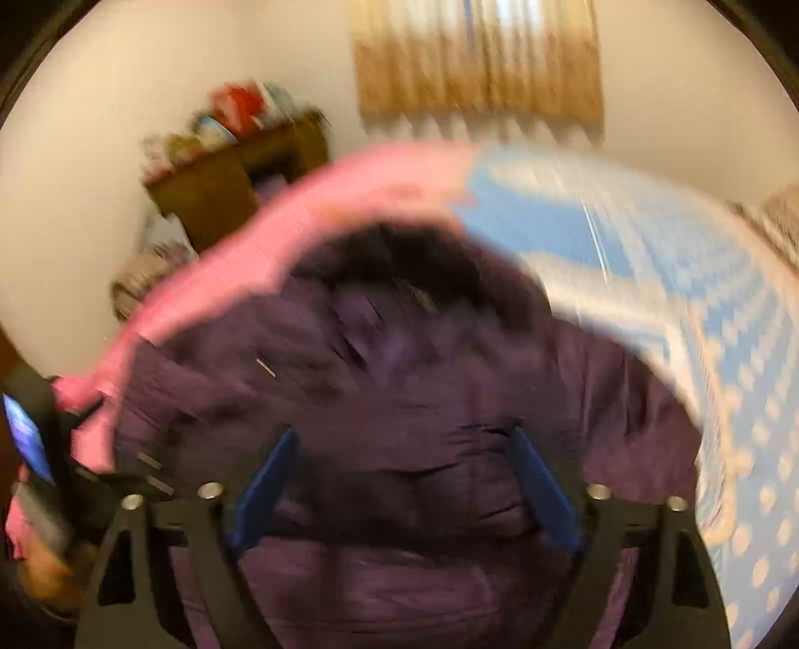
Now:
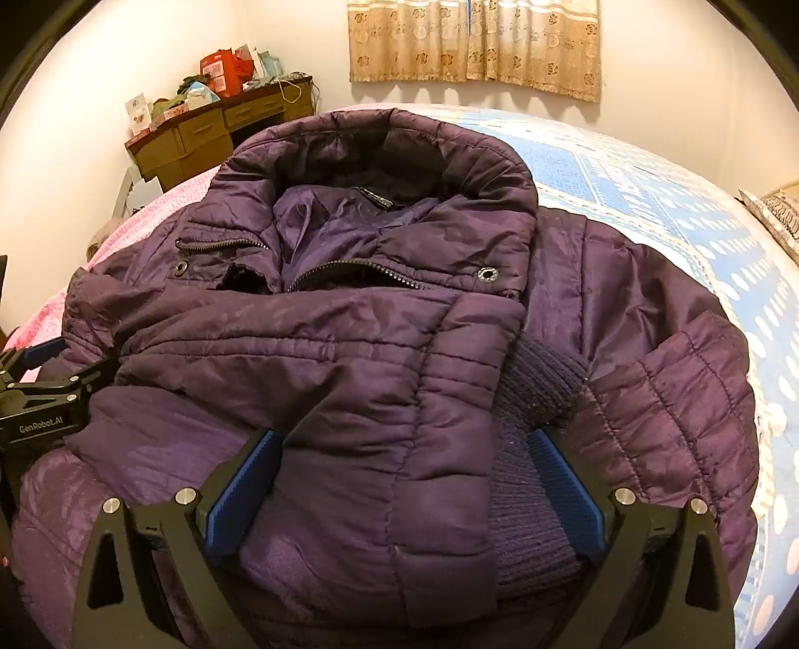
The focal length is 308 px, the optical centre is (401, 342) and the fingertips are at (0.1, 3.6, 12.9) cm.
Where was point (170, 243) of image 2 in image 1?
[240, 341]
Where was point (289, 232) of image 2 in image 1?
[355, 341]
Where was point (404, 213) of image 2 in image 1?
[446, 323]
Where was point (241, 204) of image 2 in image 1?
[306, 309]
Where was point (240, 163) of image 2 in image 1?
[298, 271]
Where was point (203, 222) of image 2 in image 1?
[272, 324]
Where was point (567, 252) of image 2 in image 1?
[574, 360]
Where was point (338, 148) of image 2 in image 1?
[386, 256]
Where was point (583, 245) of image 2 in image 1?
[586, 357]
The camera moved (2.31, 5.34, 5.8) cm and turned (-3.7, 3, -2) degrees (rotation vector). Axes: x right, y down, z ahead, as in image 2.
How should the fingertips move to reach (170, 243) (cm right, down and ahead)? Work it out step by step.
Match in image 1: (240, 341)
Lens distortion: too large to triangulate
Depth by eye ≈ 17.6 cm
Right of the camera ≈ -17.6 cm
Down from the camera ≈ -7.5 cm
Offset = (right, down, depth) − fingertips = (-17.6, -7.5, 17.6) − (0.1, 3.6, 12.9) = (-17.7, -11.1, 4.7) cm
Between the fingers? no
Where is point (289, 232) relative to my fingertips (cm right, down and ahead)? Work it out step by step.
Match in image 1: (355, 341)
Lens distortion: too large to triangulate
Depth by eye ≈ 17.2 cm
Right of the camera ≈ -6.9 cm
Down from the camera ≈ -6.8 cm
Offset = (right, down, depth) − fingertips = (-6.9, -6.8, 17.2) − (0.1, 3.6, 12.9) = (-7.0, -10.4, 4.3) cm
Between the fingers? no
